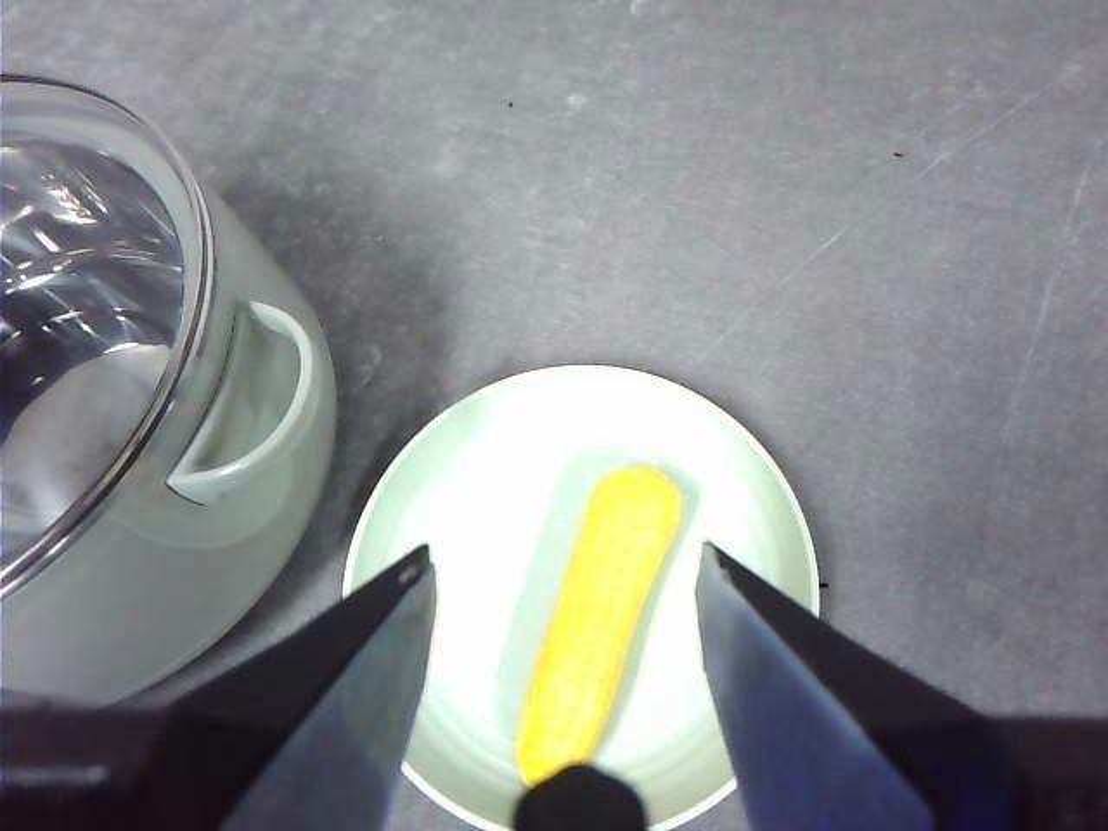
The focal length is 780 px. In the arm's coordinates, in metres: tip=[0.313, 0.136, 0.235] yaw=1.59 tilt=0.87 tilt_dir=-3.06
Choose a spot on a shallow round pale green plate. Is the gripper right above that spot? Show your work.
Shallow round pale green plate: pixel (490, 485)
Spot straight below the gripper: (599, 713)
Gap right in the picture ≈ -0.051 m
Gap up in the picture ≈ 0.104 m
Picture right, in the arm's axes = (cos(yaw), sin(yaw)) = (cos(1.59), sin(1.59)) = (-0.019, 1.000)
Picture up, in the arm's axes = (-sin(yaw), cos(yaw)) = (-1.000, -0.019)
Move = gap right × picture right + gap up × picture up = -0.051 × (-0.019, 1.000) + 0.104 × (-1.000, -0.019) = (-0.103, -0.053) m
Goal = tip + move = (0.313, 0.136) + (-0.103, -0.053) = (0.210, 0.083) m
Distance to move = √((-0.103)² + (-0.053)²) = 0.116 m
Lined up (within 0.02 m)? 0.116 ≥ 0.02, so no
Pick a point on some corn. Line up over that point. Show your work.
Corn: pixel (632, 511)
Spot straight below the gripper: (599, 713)
Gap right in the picture ≈ 0.015 m
Gap up in the picture ≈ 0.077 m
Picture right, in the arm's axes = (cos(yaw), sin(yaw)) = (cos(1.59), sin(1.59)) = (-0.019, 1.000)
Picture up, in the arm's axes = (-sin(yaw), cos(yaw)) = (-1.000, -0.019)
Move = gap right × picture right + gap up × picture up = 0.015 × (-0.019, 1.000) + 0.077 × (-1.000, -0.019) = (-0.077, 0.014) m
Goal = tip + move = (0.313, 0.136) + (-0.077, 0.014) = (0.236, 0.150) m
Distance to move = √((-0.077)² + 0.014²) = 0.078 m
Lined up before moving (within 0.02 m)? 0.078 ≥ 0.02, so no
